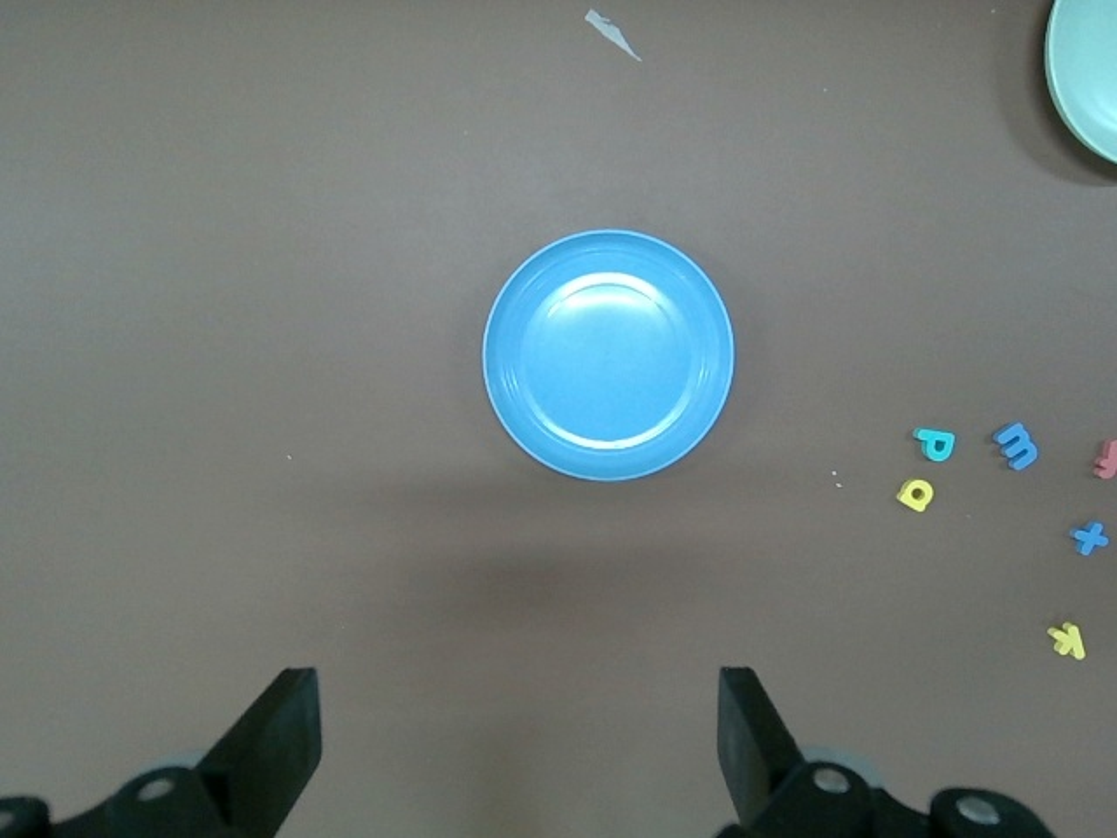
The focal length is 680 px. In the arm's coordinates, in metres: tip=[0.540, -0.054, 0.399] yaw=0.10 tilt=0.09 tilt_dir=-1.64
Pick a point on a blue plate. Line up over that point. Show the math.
Blue plate: pixel (606, 353)
Where the gripper would land: (558, 418)
Gap right in the image ≈ 0.040 m
Gap up in the image ≈ 0.051 m
Image right, in the arm's axes = (cos(yaw), sin(yaw)) = (cos(0.10), sin(0.10)) = (0.995, 0.100)
Image up, in the arm's axes = (-sin(yaw), cos(yaw)) = (-0.100, 0.995)
Move = gap right × image right + gap up × image up = 0.040 × (0.995, 0.100) + 0.051 × (-0.100, 0.995) = (0.035, 0.055) m
Target = tip + move = (0.540, -0.054) + (0.035, 0.055) = (0.575, 0.001) m
Distance to move = √(0.035² + 0.055²) = 0.065 m
Lined up to begin with (within 0.02 m)? 0.065 ≥ 0.02, so no
